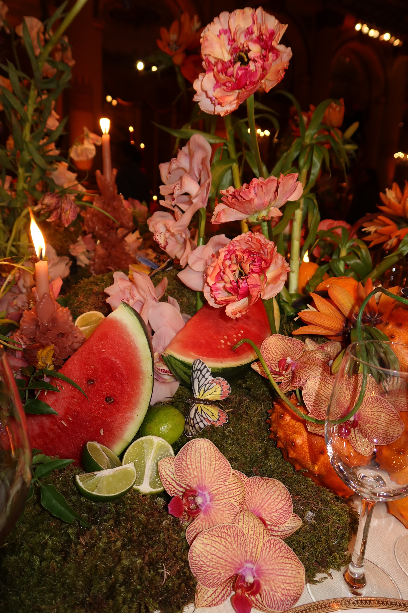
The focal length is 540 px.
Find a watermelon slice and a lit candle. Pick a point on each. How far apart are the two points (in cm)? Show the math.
Watermelon slice: pixel (103, 388), depth ≈ 66.4 cm
Lit candle: pixel (41, 262), depth ≈ 63.1 cm
Gap in the image plane ≈ 16.5 cm
Depth gap = 66.4 - 63.1 = 3.3 cm
Distance = √(gap in the image plane² + depth gap²) = √(16.5² + 3.3²) = 16.8 cm
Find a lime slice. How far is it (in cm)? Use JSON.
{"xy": [106, 483], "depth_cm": 57.2}
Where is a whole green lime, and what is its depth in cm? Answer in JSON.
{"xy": [163, 423], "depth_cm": 65.4}
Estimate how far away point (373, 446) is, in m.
0.54
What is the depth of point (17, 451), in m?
0.45
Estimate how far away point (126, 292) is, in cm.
75.1
